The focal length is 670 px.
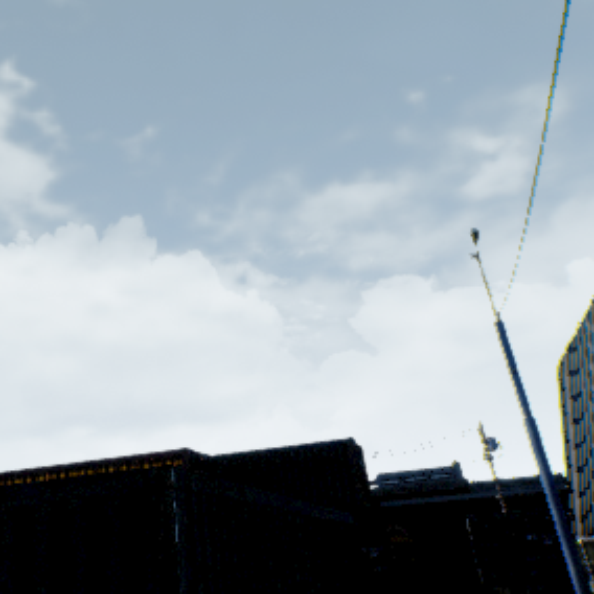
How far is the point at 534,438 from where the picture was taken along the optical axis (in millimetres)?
19827

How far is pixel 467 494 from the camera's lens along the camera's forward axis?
62.9 m

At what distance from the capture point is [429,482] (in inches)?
2685

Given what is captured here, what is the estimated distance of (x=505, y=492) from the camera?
6249 centimetres
